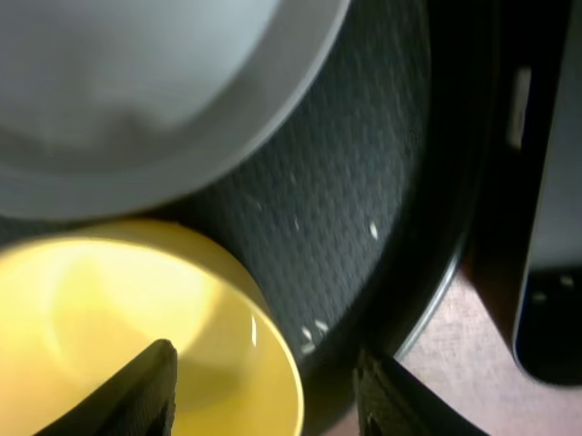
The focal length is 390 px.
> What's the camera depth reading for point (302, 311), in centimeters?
16.8 centimetres
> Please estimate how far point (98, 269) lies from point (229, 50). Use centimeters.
9.8 centimetres
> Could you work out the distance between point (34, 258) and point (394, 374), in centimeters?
12.7 centimetres
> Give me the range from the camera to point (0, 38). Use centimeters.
12.3 centimetres
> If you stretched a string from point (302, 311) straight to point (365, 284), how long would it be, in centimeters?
2.9 centimetres
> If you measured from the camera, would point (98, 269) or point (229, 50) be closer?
point (229, 50)
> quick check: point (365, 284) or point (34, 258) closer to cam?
point (34, 258)
